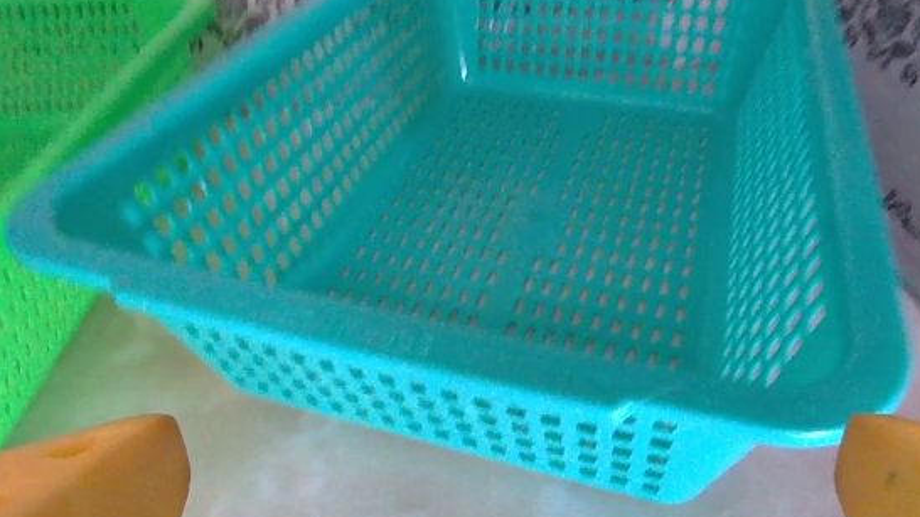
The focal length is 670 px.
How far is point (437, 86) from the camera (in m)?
0.450
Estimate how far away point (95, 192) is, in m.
0.223
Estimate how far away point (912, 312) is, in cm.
30.6
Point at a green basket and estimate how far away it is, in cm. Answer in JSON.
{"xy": [69, 49], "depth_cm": 42.6}
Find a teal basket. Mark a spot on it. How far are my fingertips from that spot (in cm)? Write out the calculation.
Where the fingertips would meet: pixel (515, 449), depth ≈ 9.3 cm
Teal basket: pixel (528, 204), depth ≈ 37.0 cm
Ahead = object depth - fingertip depth = 37.0 - 9.3 = 27.7 cm
Right of the fingertips ≈ 0.9 cm
Down from the fingertips ≈ -3.2 cm
Total distance = √(ahead² + right² + down²) = √(27.7² + 0.9² + (-3.2)²) = 27.9 cm
